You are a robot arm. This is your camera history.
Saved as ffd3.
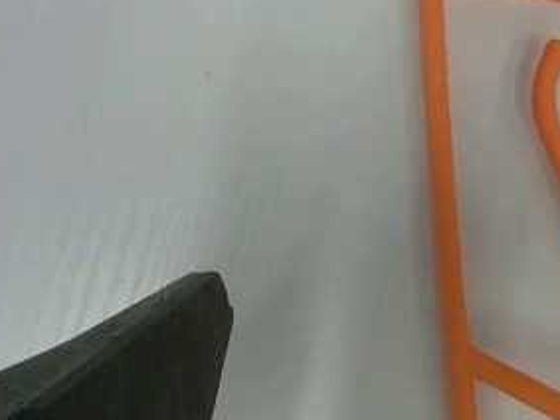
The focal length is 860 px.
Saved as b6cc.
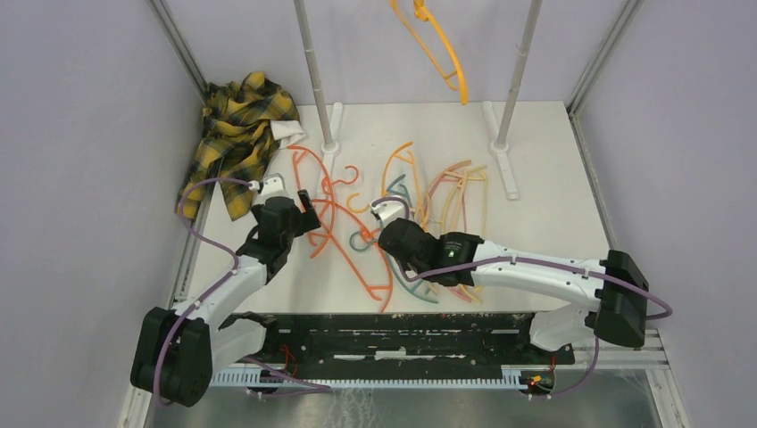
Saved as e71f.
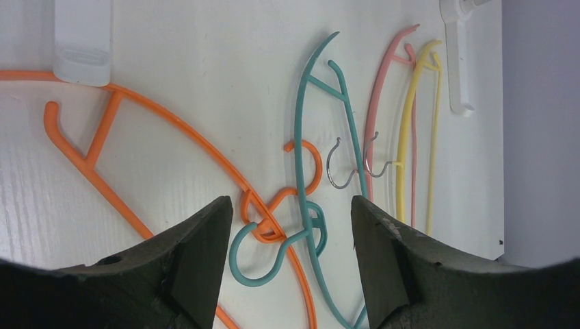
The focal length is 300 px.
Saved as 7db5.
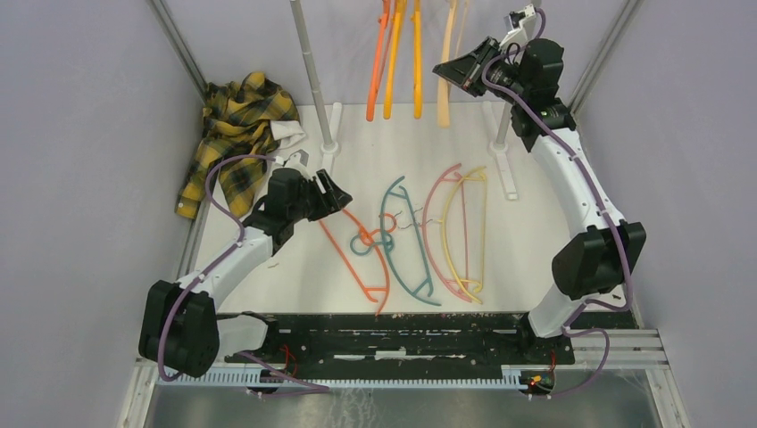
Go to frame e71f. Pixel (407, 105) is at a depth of 42.0 centimeters.
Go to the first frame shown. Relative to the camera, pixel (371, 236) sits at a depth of 22.7 centimeters.
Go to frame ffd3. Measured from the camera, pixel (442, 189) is 22.5 centimeters away.
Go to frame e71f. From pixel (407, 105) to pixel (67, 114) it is 38.9 centimeters.
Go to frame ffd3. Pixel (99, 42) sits 23.6 centimeters from the camera.
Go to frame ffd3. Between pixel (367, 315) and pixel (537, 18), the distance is 9.6 centimeters.
